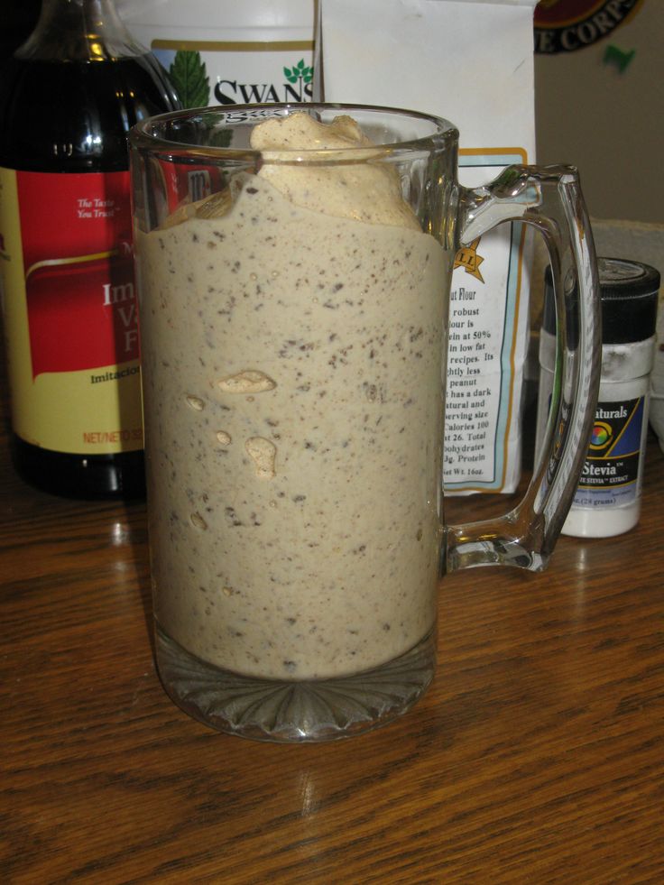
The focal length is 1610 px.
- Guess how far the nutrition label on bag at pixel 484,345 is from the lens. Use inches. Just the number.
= 22.7
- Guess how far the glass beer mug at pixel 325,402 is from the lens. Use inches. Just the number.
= 16.3
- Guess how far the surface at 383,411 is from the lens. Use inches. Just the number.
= 16.6
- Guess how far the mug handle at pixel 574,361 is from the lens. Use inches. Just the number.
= 17.9
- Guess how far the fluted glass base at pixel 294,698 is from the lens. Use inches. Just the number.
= 17.6
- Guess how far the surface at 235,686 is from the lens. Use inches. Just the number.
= 17.7
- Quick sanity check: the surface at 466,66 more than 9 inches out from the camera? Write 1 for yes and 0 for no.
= 1
